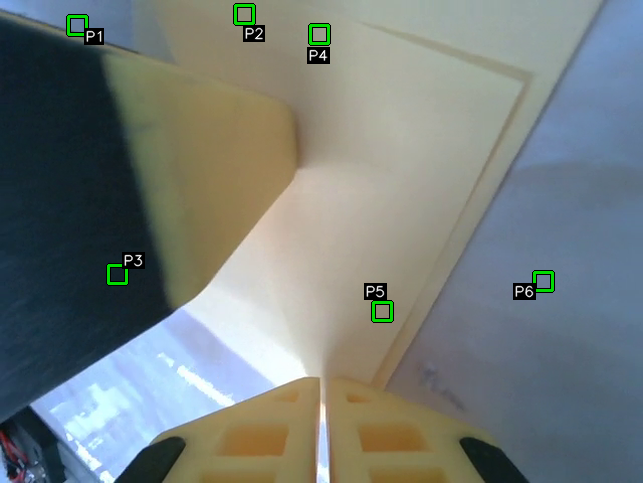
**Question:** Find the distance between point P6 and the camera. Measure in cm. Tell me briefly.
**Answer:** 6.4 centimetres.

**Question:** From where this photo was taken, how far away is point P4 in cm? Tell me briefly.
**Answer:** Roughly 7.2 centimetres.

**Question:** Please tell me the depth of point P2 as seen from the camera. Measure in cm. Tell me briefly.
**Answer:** 8.0 centimetres.

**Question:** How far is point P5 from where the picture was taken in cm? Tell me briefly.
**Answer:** About 8.4 centimetres.

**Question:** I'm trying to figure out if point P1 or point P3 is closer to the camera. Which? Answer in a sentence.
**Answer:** Pretty sure it's point P3.

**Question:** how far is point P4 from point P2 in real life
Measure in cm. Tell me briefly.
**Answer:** Close to 1.9 centimetres.

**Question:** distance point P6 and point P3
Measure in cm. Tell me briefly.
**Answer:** Estimated: 6.3 centimetres.

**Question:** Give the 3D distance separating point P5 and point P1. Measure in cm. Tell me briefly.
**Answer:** Roughly 11.6 centimetres in a straight line.

